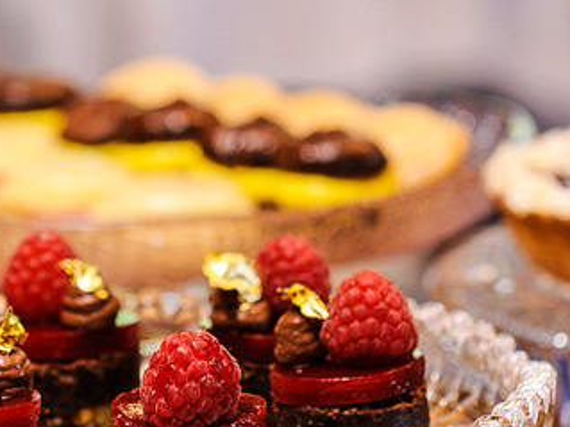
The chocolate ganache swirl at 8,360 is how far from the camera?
roughly 0.471m

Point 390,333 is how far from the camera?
roughly 0.485m

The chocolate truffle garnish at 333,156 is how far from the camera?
roughly 0.731m

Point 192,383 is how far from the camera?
roughly 0.446m

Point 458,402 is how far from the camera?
roughly 0.515m

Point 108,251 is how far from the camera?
roughly 0.661m

